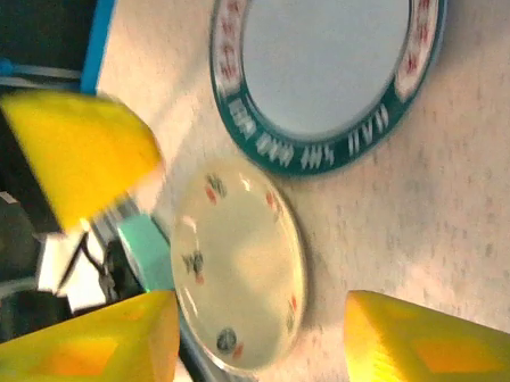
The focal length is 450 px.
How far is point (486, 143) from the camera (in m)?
0.20
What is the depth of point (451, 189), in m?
0.21
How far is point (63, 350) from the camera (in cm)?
7.0
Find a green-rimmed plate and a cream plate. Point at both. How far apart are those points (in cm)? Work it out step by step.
Green-rimmed plate: pixel (329, 15), depth ≈ 26.5 cm
Cream plate: pixel (238, 271), depth ≈ 33.7 cm
Offset in the image plane ≈ 18.2 cm
Depth offset = 33.7 - 26.5 = 7.2 cm
Distance = √(offset in the image plane² + depth offset²) = √(18.2² + 7.2²) = 19.6 cm
